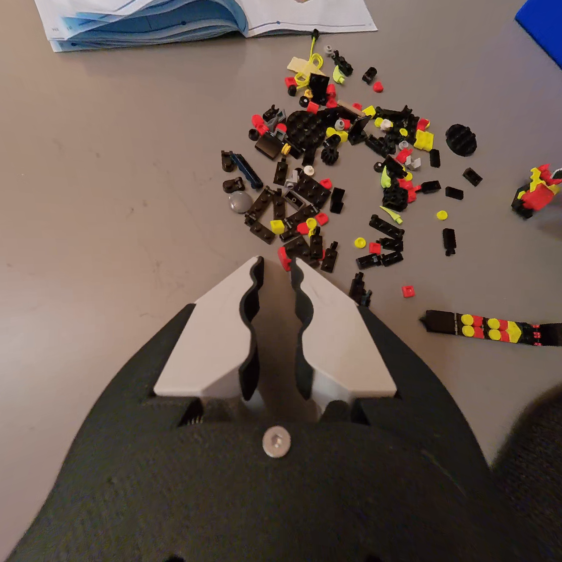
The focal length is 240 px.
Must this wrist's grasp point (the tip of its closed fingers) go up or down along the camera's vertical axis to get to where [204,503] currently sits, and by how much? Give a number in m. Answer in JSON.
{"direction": "down", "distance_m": 0.054}

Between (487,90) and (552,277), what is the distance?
0.200 m

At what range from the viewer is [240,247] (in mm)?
155

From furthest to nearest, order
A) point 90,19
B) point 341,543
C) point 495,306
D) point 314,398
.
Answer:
point 495,306 > point 90,19 > point 314,398 > point 341,543

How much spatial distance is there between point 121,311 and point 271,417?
0.105 m

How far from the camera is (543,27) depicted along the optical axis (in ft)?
0.895

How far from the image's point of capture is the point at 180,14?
0.545 ft

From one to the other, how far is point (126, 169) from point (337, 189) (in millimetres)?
141

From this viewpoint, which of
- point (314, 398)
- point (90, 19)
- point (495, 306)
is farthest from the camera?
point (495, 306)

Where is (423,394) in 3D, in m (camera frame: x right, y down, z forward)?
(0.038, 0.030, 0.063)

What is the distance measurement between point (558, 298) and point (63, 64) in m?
0.420

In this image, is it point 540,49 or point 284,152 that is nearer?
point 284,152

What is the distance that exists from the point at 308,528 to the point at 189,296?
0.403ft

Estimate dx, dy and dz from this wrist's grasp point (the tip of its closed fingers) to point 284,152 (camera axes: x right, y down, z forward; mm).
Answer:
(2, -79, 18)

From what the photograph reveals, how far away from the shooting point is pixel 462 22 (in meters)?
0.260

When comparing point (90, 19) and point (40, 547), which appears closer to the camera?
point (40, 547)

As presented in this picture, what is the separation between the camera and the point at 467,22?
0.859ft

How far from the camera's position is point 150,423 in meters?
0.057

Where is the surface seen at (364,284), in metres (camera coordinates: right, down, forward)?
(0.058, 0.002, 0.164)

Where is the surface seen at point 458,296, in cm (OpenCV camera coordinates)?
(14.0, 1.2, 18.5)

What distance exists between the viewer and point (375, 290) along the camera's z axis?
171 millimetres

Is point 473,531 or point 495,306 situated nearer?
point 473,531

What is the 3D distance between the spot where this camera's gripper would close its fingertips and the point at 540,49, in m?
0.430

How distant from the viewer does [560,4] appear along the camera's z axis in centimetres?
25.5

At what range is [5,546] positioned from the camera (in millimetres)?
103

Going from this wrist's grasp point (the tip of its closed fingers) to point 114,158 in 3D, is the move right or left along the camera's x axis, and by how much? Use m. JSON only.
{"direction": "left", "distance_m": 0.105}

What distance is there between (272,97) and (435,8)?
0.240m
